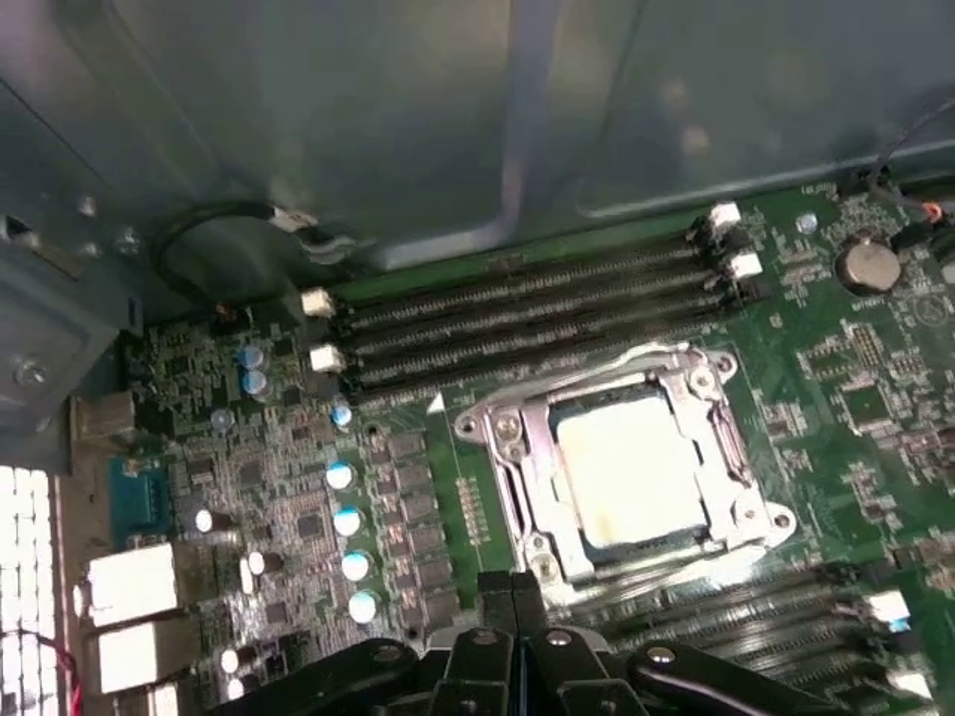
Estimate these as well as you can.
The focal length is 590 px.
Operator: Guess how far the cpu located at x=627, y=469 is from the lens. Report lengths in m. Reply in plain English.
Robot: The cpu located at x=627, y=469 sits 0.192 m from the camera.
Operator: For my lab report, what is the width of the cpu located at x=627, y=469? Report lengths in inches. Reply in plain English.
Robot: The width across the cpu located at x=627, y=469 works out to 1.7 in.
